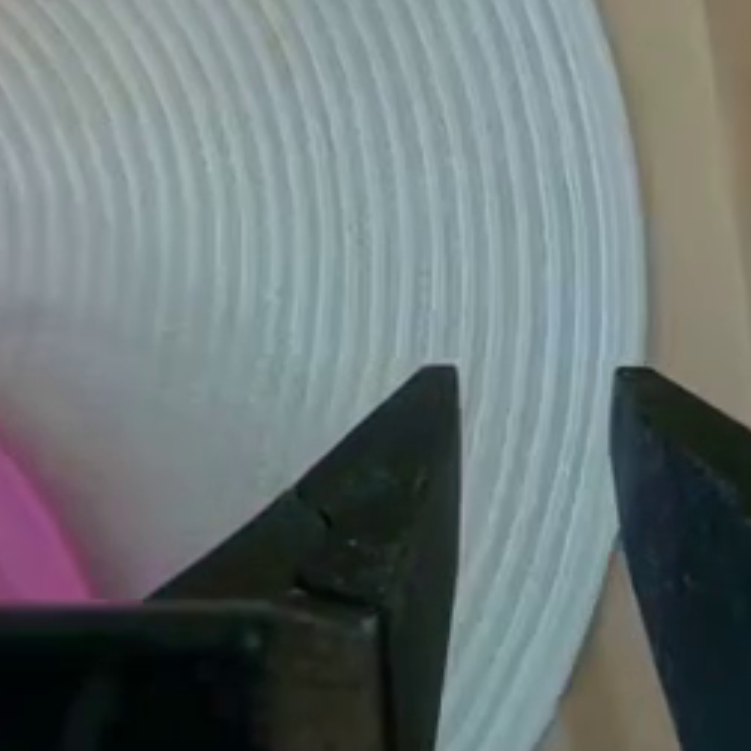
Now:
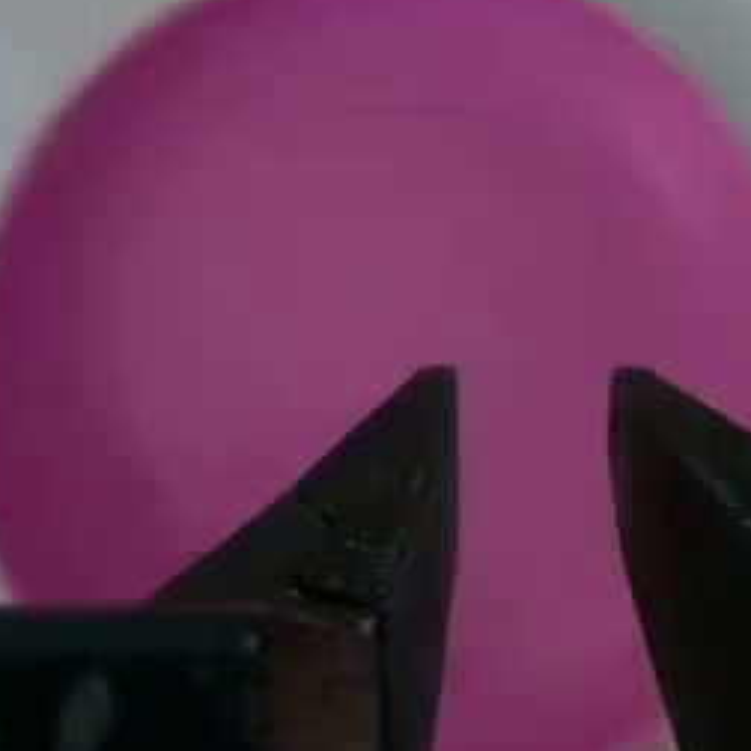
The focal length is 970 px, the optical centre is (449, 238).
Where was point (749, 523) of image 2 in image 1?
on the gripper
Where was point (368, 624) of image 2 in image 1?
on the gripper
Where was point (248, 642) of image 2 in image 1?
on the gripper
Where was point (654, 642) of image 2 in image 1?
on the gripper
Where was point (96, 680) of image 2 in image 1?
on the gripper
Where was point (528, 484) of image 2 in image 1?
out of view
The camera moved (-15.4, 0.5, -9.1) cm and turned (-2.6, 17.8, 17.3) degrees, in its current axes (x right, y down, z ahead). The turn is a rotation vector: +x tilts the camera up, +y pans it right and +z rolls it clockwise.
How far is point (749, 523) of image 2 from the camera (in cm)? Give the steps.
In image 1: it moves with the camera, so can't triangulate
Depth ≈ 6.9 cm
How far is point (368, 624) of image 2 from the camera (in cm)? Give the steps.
In image 1: it moves with the camera, so can't triangulate
Depth ≈ 5.5 cm
